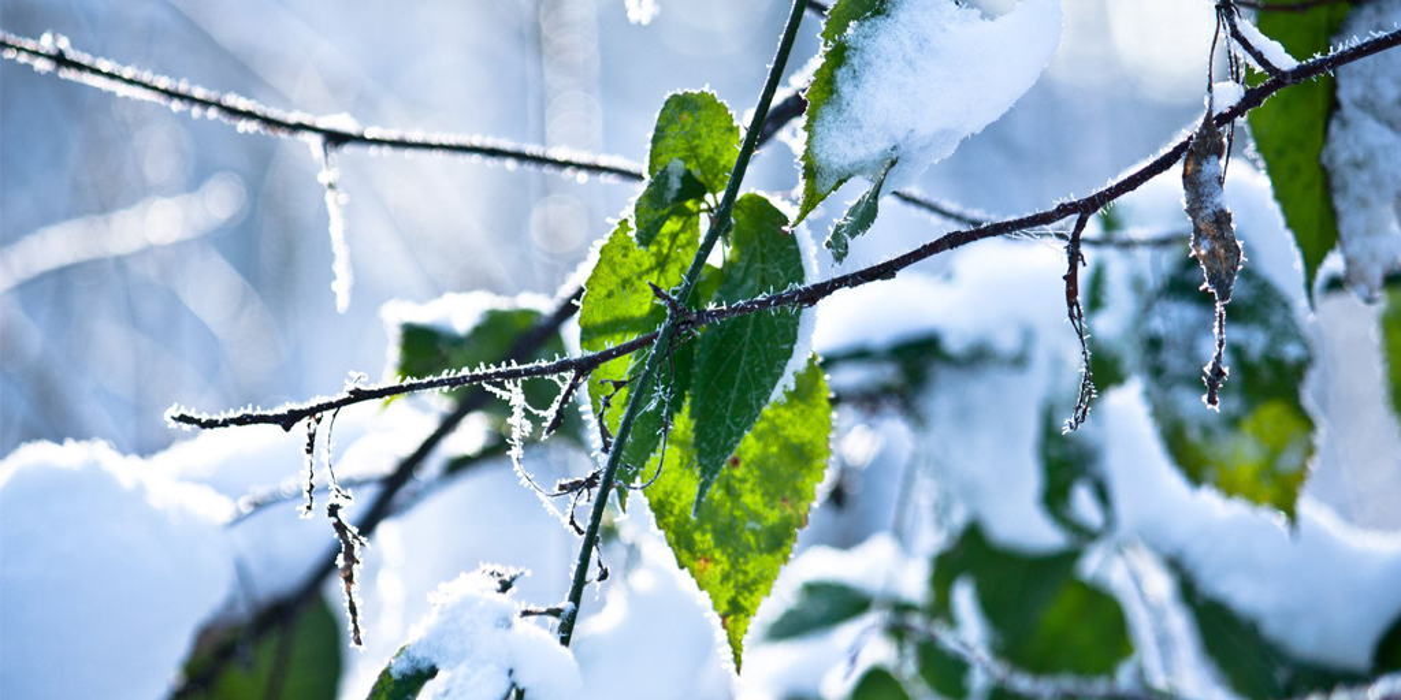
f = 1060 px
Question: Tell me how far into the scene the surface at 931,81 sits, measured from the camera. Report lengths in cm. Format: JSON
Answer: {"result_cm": 19.0}

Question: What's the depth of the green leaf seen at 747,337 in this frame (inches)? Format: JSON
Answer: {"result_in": 8.0}

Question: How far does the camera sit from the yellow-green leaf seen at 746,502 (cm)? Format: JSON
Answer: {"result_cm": 21.1}

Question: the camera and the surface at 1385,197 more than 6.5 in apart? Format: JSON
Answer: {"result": true}

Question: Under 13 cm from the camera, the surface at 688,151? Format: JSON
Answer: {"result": false}

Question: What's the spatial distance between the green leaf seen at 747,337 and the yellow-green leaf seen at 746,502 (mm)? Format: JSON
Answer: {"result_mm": 34}

